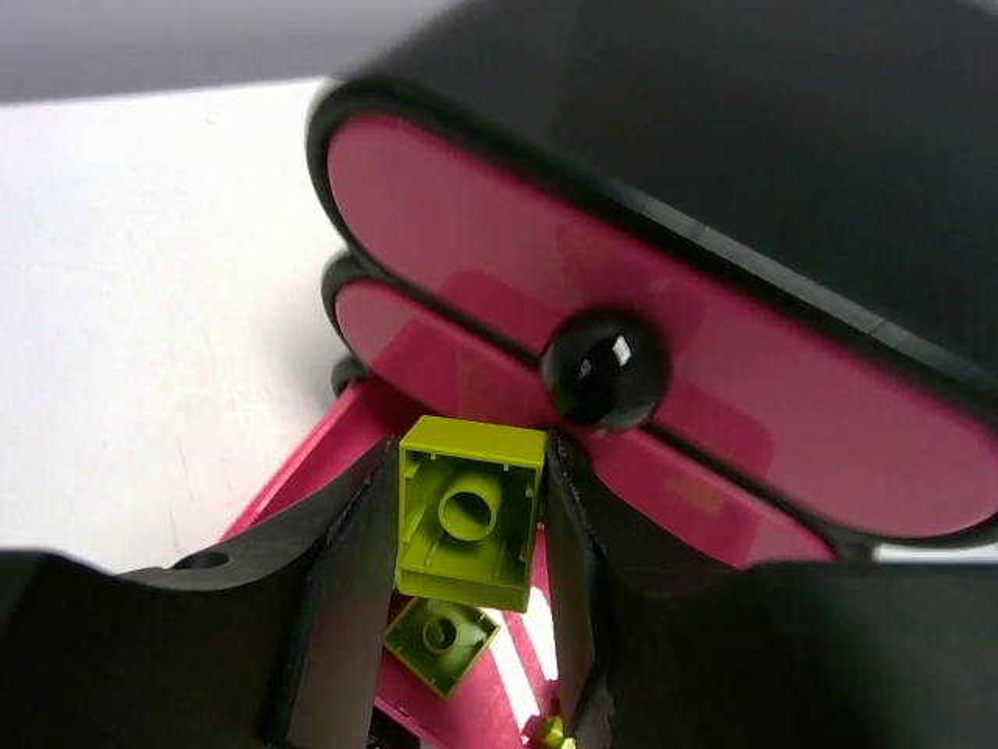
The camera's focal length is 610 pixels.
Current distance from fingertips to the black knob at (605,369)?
4.1 centimetres
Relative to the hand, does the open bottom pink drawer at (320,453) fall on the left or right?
Left
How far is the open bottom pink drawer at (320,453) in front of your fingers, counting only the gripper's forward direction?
4.8 centimetres
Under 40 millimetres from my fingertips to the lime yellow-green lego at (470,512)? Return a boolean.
True
